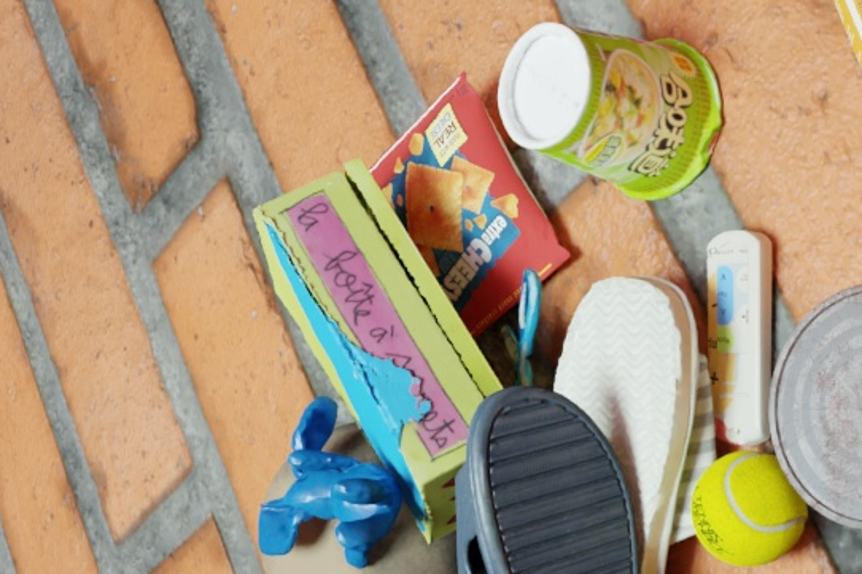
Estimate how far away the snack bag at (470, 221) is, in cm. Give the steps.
Edges: (402, 133), (512, 309)
Physical span ≈ 14.0 cm
Span in the image = √((512 − 402)² + (309 − 133)²) = 208 px
Focal length ≈ 1460 px
Distance from the camera = focal length × physical span / span in the image = 1460 × 14.0 / 208 = 98.3 cm
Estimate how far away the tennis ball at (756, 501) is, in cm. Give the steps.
Edges: (690, 509), (808, 510)
Physical span ≈ 6.6 cm
Span in the image = √((808 − 690)² + (510 − 509)²) = 118 px
Distance from the camera = focal length × physical span / span in the image = 1460 × 6.6 / 118 = 81.7 cm
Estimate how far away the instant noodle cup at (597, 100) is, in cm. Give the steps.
Edges: (497, 108), (722, 108)
Physical span ≈ 13.3 cm
Span in the image = 722 − 497 = 225 px
Distance from the camera = focal length × physical span / span in the image = 1460 × 13.3 / 225 = 86.3 cm
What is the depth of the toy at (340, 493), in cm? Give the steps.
Edges: (335, 402), (267, 556)
Physical span ≈ 10.7 cm
Span in the image = √((335 − 267)² + (556 − 402)²) = 168 px
Distance from the camera = focal length × physical span / span in the image = 1460 × 10.7 / 168 = 93.0 cm
